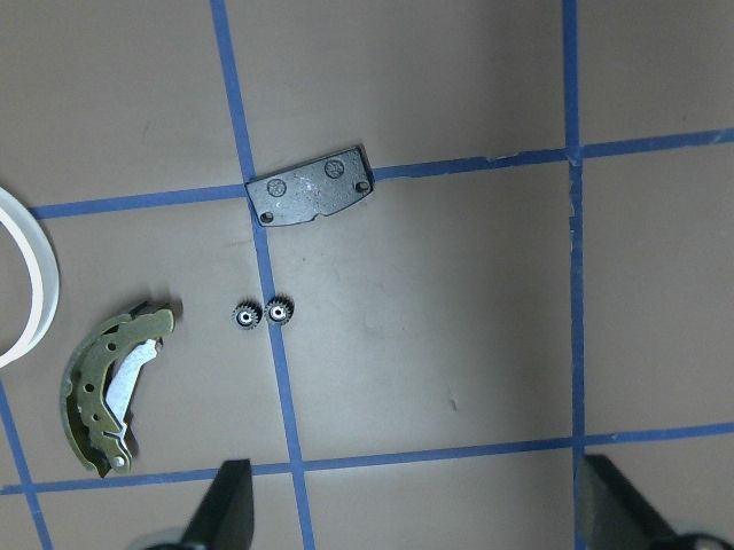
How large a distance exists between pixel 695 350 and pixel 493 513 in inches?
8.62

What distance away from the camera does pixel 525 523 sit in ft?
1.54

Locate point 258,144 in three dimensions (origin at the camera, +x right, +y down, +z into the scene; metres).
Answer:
(-0.083, -0.098, 0.394)

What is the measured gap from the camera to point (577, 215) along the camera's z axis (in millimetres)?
404

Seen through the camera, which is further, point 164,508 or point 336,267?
point 164,508

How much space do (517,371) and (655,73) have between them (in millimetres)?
244

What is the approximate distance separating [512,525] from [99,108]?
480 mm

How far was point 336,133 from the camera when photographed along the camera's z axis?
392 millimetres

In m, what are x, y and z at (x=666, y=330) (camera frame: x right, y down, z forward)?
(0.238, 0.043, 0.426)

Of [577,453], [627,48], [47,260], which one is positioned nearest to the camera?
[627,48]

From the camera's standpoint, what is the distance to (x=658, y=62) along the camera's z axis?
1.235 feet

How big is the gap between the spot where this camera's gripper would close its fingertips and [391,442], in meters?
0.30

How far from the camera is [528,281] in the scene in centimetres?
41.7

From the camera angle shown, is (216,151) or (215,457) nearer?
(216,151)

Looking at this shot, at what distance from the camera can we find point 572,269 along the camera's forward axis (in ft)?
1.36

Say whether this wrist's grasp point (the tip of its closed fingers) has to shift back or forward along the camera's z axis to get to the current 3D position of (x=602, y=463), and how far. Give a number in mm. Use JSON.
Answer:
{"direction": "back", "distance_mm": 24}

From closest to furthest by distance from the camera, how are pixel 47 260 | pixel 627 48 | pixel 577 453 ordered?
pixel 627 48 → pixel 47 260 → pixel 577 453

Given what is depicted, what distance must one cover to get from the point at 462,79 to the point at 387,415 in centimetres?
27.2

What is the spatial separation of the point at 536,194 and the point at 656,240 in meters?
0.10

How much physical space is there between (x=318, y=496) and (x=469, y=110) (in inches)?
13.59

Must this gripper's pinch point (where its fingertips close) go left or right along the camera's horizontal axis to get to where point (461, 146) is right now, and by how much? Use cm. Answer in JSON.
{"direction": "right", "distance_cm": 5.5}

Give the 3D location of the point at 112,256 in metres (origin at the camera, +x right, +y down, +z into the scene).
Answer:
(-0.202, -0.017, 0.417)

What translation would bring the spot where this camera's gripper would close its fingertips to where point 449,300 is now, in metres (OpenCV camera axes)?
(0.050, -0.039, 0.262)

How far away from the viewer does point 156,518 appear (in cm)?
47.5

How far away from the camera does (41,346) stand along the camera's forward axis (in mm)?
436

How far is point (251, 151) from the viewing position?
396 mm
